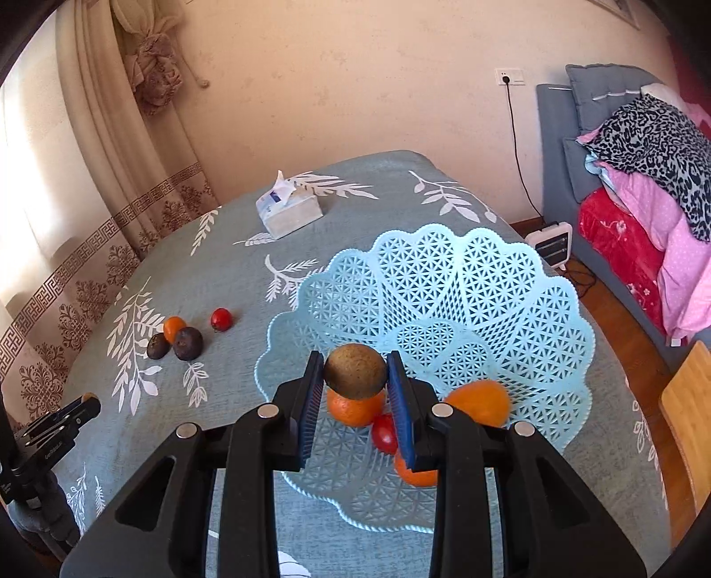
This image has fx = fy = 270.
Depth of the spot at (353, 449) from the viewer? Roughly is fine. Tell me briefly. About 15 centimetres.
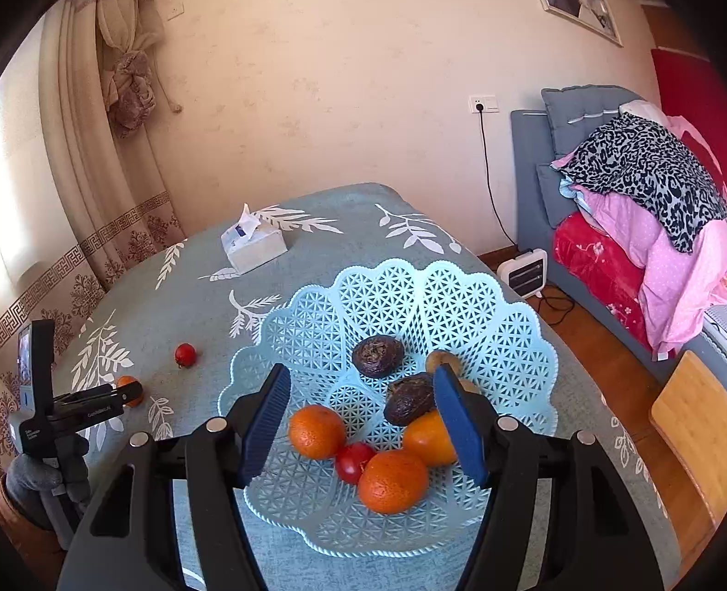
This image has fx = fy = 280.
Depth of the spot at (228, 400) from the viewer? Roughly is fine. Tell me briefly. About 17 centimetres.
